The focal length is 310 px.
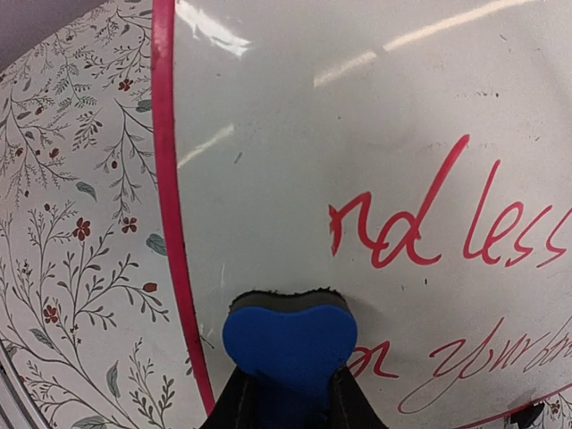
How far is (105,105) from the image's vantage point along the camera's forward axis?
26.3 cm

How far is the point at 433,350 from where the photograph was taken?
0.365 ft

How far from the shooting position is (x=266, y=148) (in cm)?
7.5

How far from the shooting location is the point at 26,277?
191mm

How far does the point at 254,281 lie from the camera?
0.293ft

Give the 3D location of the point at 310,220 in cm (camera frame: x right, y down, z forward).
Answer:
(0.6, 0.2, 8.3)

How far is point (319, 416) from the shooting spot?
3.13 inches

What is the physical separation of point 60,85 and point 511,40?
410 mm

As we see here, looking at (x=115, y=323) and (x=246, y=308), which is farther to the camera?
(x=115, y=323)

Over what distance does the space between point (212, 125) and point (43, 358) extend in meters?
0.245

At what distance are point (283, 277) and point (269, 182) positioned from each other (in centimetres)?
2.9

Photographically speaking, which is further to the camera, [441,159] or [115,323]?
[115,323]

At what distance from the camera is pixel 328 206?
0.267ft

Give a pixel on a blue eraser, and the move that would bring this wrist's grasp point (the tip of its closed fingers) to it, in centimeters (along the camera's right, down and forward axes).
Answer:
(289,337), offset (-0.1, -1.9, -1.5)

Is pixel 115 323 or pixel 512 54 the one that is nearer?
pixel 512 54

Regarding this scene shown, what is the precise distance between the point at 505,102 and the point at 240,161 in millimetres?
80

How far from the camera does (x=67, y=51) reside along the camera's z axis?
29.6cm

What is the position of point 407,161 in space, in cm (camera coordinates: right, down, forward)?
(3.3, -1.4, 7.7)
